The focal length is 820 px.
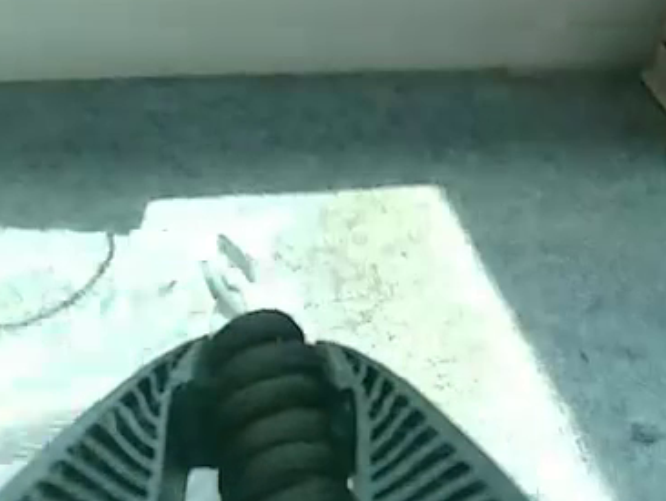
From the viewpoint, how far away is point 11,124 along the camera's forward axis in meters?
0.428

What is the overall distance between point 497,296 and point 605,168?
0.123 m

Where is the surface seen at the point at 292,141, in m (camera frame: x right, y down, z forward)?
(-0.022, -0.058, 0.431)

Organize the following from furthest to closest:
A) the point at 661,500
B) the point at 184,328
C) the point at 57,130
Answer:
the point at 57,130 → the point at 184,328 → the point at 661,500

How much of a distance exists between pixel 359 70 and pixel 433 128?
0.078 metres

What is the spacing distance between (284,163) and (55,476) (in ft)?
1.080

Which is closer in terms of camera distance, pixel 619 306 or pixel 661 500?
pixel 661 500

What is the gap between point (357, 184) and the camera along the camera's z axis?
0.408m

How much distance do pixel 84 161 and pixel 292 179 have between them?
104mm

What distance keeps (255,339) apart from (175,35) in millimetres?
365

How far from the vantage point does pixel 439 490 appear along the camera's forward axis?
3.70 inches

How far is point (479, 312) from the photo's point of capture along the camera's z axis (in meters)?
0.350

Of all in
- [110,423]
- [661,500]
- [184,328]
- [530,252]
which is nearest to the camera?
[110,423]

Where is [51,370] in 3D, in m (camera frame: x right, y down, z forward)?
(-0.107, 0.045, 0.314)

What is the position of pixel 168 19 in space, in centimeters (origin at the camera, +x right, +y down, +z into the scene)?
(-9.2, -12.9, 45.2)

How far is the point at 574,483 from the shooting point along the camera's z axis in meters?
0.292

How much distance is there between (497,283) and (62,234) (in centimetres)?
19.5

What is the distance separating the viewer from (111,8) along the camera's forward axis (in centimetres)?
44.0

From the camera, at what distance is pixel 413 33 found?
49.1cm

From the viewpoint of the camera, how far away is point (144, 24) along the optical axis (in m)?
0.450

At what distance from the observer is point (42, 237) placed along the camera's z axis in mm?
366

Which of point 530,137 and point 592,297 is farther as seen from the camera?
point 530,137

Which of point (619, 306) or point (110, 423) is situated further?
point (619, 306)
